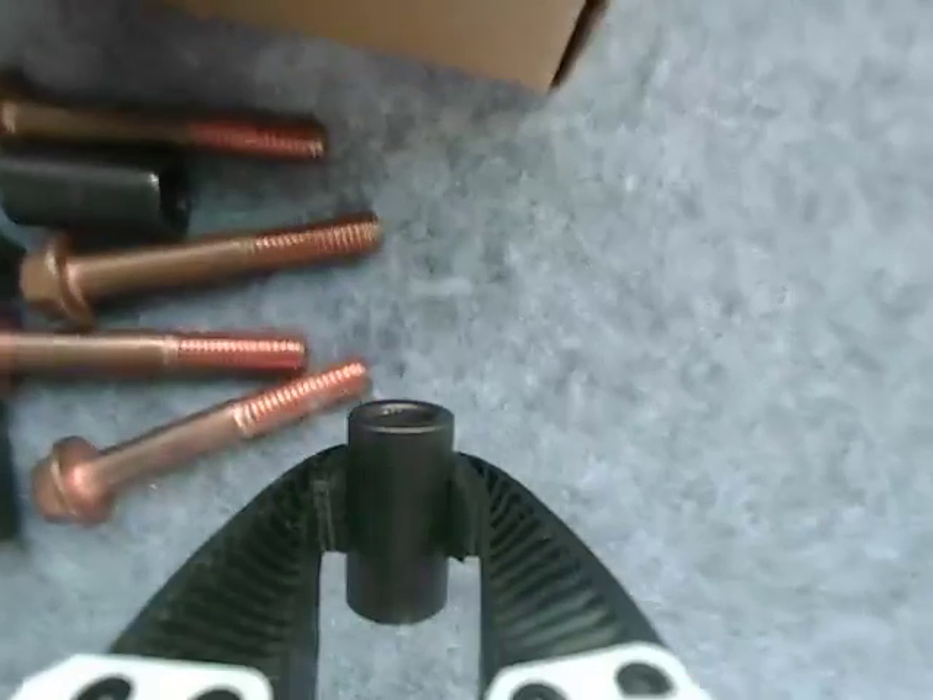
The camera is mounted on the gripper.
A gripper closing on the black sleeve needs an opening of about 18 millimeters.
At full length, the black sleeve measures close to 39 millimeters.
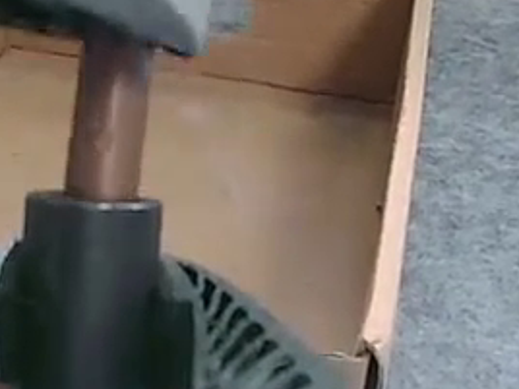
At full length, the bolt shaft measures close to 22 millimeters.
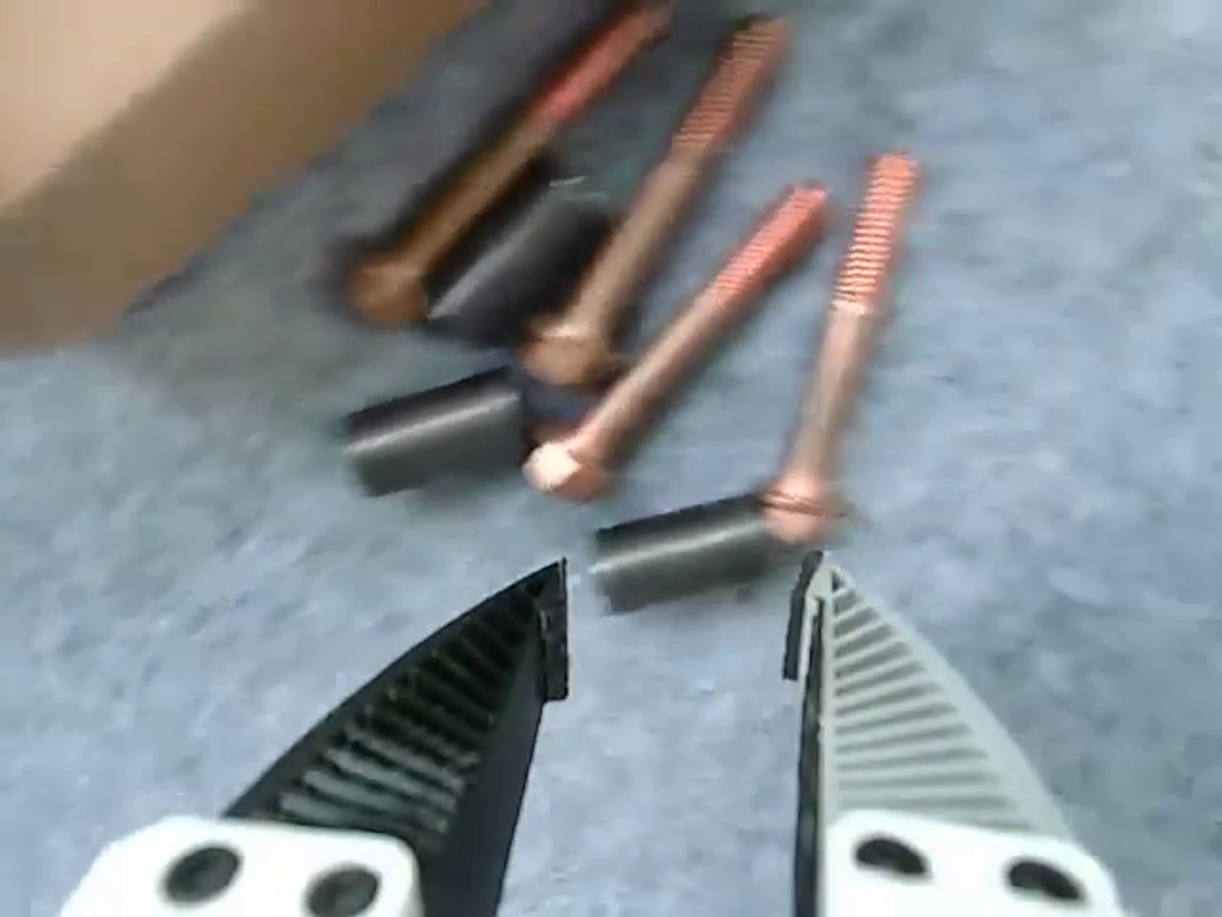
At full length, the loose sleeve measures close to 36 millimeters.
